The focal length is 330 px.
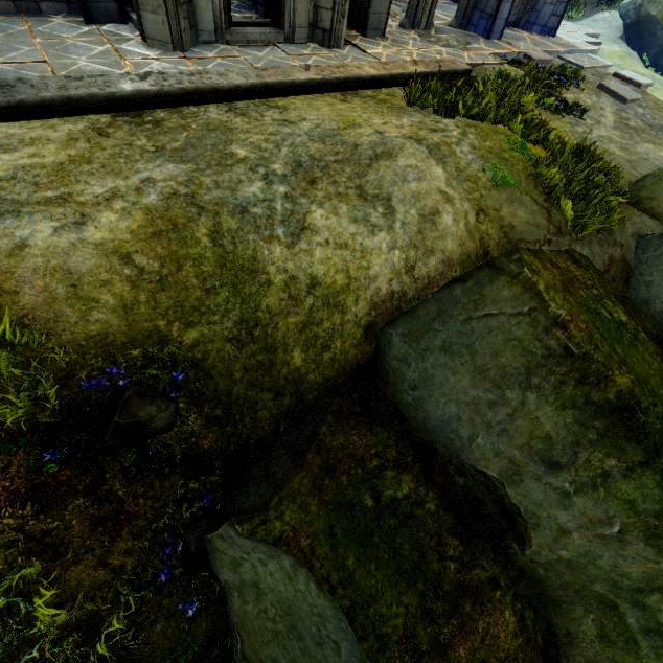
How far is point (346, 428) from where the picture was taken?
399 centimetres

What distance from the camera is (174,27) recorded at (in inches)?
239

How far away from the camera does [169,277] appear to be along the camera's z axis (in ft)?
12.5

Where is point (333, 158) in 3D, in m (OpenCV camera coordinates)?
(0.02, -2.51, 4.84)

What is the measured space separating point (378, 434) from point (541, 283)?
235 centimetres

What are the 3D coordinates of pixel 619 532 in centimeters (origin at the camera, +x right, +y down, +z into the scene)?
(232, 162, 269)

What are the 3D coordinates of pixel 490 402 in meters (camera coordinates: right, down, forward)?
(1.60, 0.71, 3.36)

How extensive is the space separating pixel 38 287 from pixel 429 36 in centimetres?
1186

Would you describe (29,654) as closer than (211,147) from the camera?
Yes

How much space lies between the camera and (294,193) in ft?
14.6

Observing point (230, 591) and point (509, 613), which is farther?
point (230, 591)

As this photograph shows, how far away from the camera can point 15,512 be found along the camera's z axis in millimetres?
2756

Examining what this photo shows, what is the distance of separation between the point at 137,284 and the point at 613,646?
5680mm

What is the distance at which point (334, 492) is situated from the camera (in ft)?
11.4

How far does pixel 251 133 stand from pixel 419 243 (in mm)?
3051

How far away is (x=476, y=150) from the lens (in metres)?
5.22

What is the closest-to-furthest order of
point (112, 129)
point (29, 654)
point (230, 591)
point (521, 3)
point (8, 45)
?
point (29, 654) < point (230, 591) < point (112, 129) < point (8, 45) < point (521, 3)

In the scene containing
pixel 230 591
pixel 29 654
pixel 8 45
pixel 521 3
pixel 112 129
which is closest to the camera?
pixel 29 654

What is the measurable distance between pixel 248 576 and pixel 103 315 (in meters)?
3.13

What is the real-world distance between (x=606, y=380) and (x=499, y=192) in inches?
125

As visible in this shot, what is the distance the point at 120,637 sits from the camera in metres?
3.20

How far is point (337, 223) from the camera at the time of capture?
4405mm

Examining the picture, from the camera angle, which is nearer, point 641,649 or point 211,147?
point 641,649
